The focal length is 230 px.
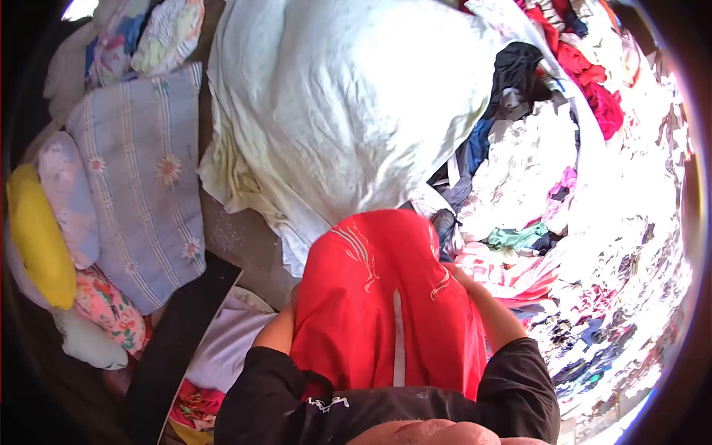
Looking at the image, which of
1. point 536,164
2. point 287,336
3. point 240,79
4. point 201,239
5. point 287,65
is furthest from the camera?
point 201,239

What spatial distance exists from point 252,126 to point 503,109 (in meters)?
1.076

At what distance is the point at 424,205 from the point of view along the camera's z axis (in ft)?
3.034

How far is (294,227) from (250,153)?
0.430 m

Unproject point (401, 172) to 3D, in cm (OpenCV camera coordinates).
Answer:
(19.2, -15.2, 86.1)

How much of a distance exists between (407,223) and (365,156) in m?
0.368

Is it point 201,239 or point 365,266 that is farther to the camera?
point 201,239

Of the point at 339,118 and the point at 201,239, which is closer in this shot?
the point at 339,118

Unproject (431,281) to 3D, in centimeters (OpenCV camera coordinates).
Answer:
(20.0, 17.6, 52.4)

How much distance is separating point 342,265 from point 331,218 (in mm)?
448

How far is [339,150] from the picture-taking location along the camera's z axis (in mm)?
926

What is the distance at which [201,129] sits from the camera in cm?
103.9

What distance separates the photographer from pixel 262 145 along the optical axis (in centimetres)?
97.5

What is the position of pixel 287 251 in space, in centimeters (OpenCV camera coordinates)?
(-35.3, 22.3, 121.2)

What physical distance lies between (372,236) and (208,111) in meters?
1.085

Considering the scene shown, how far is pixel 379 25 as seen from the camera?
1.808 ft

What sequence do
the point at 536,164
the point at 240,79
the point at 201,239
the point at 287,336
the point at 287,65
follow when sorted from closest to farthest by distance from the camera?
the point at 287,336 < the point at 536,164 < the point at 287,65 < the point at 240,79 < the point at 201,239

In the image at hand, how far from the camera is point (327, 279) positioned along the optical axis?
1.976 feet

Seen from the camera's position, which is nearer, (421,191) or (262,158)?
(421,191)

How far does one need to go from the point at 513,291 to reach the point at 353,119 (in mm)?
1109

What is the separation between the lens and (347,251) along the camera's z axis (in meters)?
0.679

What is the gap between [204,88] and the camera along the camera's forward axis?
3.044ft

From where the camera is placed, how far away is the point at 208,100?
0.950m
